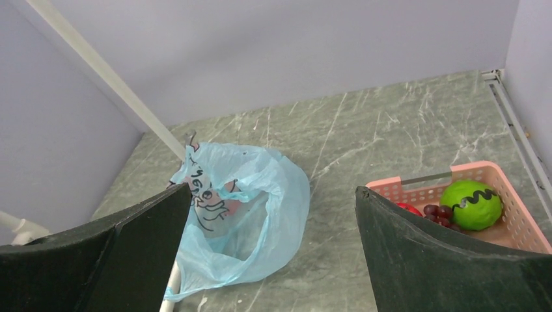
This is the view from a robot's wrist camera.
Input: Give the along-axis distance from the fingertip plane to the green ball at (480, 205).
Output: ~5.0 inches
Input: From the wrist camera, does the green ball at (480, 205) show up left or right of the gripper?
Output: right
